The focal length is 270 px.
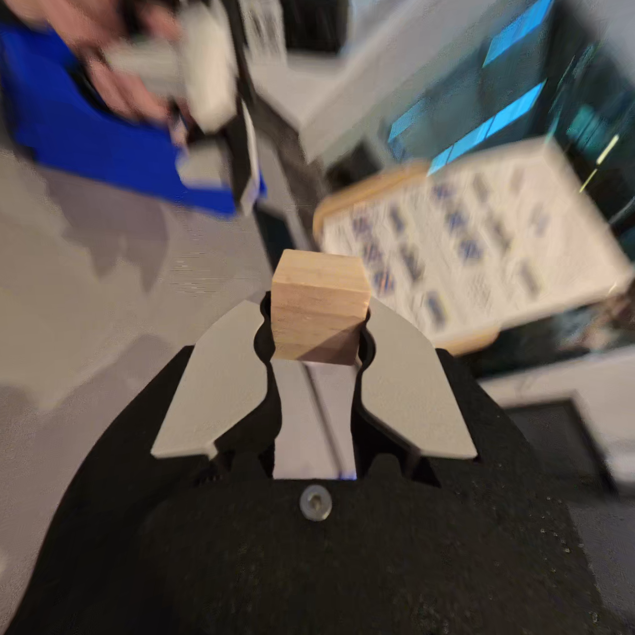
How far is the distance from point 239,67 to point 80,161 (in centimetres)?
26.0

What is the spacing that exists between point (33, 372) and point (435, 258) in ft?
1.695

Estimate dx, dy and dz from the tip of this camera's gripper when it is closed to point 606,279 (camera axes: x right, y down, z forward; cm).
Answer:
(45.6, -5.0, 27.7)

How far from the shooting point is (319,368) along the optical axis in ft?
1.847

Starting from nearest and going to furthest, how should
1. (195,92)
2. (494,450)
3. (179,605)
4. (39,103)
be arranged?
(179,605) < (494,450) < (195,92) < (39,103)

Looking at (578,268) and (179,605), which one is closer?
(179,605)

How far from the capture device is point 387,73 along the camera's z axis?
2682 millimetres

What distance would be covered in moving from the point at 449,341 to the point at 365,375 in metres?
0.392

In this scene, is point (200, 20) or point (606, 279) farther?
point (606, 279)

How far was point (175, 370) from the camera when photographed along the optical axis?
0.080 meters

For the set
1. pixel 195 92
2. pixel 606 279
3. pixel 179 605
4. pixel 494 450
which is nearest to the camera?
pixel 179 605

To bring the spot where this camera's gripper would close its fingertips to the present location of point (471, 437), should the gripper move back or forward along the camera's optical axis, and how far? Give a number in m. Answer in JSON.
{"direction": "back", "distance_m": 0.079}

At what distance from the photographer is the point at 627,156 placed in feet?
9.603

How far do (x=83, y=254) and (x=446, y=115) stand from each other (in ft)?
16.894

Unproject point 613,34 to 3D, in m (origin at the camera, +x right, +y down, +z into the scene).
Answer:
(2.105, -2.013, 1.895)

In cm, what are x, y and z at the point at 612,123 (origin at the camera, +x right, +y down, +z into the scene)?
(317.1, -208.0, 286.2)

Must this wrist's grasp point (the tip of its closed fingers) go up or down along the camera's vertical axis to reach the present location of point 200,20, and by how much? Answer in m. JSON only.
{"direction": "up", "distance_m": 0.131}

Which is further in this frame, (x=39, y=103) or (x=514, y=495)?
(x=39, y=103)

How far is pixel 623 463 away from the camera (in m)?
2.833

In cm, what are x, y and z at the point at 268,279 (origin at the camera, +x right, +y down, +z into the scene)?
(-10.0, -7.7, 54.5)

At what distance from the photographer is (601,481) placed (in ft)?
2.383

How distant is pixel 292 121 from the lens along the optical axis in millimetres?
3163

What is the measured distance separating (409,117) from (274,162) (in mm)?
4082

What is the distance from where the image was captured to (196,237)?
0.444 metres

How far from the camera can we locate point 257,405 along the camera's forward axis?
70 millimetres

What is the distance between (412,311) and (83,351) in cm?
43.4

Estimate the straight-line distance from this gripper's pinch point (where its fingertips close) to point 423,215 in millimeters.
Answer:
400
